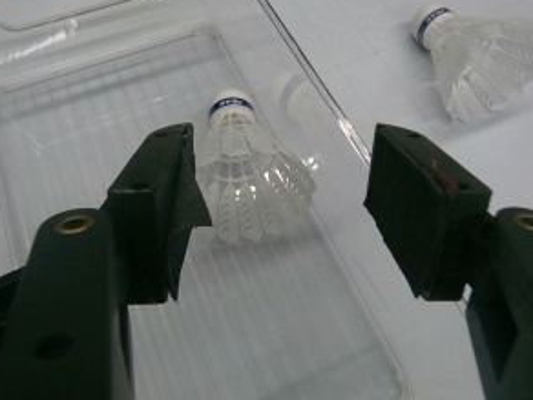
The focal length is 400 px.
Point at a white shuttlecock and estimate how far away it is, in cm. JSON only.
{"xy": [250, 176], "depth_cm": 18.7}
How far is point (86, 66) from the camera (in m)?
0.252
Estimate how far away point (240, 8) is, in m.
0.279
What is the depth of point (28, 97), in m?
0.240
